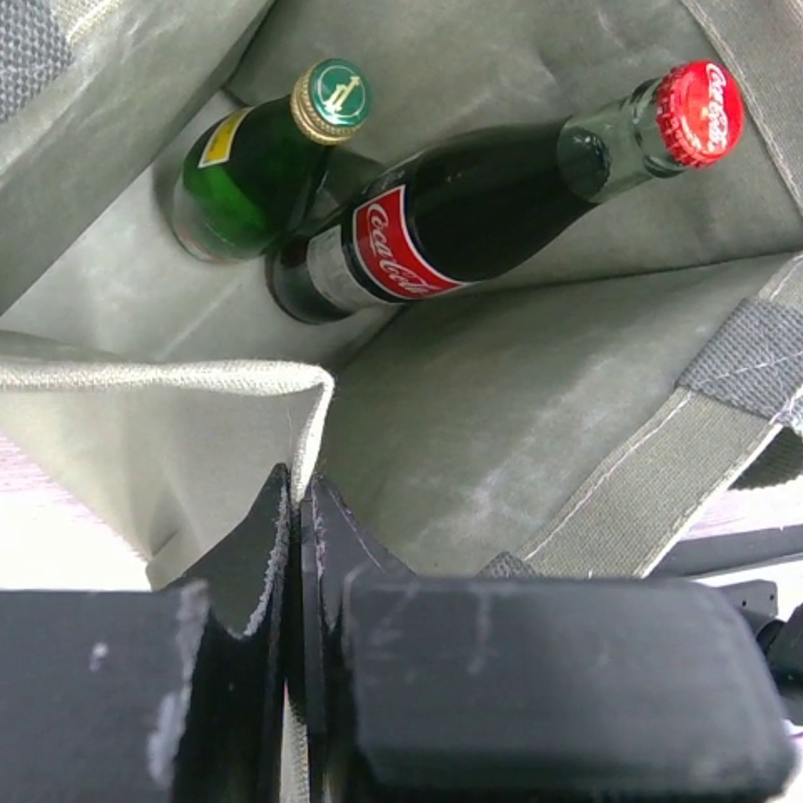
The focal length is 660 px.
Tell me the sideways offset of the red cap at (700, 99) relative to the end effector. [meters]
right by 0.105
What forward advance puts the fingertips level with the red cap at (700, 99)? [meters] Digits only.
0.089
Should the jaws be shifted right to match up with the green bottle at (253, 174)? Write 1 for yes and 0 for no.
0
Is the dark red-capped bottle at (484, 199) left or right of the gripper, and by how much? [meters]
right by 0.065
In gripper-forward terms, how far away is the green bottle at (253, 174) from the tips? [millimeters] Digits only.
182
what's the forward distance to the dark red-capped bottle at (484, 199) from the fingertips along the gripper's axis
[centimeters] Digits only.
12.4
